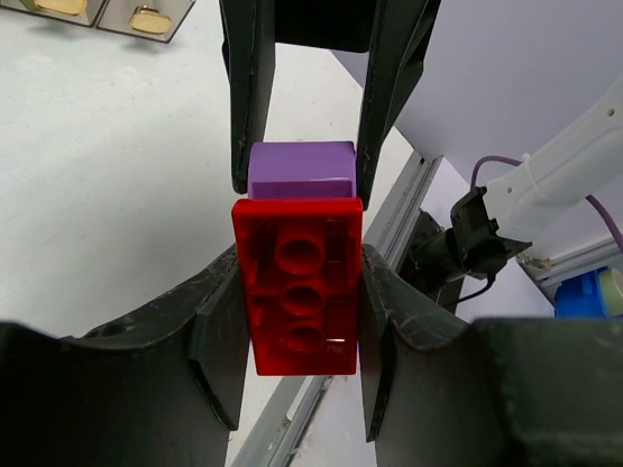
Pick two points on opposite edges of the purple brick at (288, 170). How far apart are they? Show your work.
Real size: about 3.1 cm
Endpoints: (248, 171), (353, 169)
Size in pixels = sqrt((353 - 248)^2 + (171 - 169)^2) = 105 px
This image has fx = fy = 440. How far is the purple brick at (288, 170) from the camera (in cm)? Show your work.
Distance from the camera = focal length * real size / size in pixels = 440 * 3.1 / 105 = 13.0 cm
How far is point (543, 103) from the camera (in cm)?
68.9
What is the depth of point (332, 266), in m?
0.12
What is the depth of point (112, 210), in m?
0.35
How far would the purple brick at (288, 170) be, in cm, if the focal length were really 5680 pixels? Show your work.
Distance from the camera = focal length * real size / size in pixels = 5680 * 3.1 / 105 = 167.7 cm
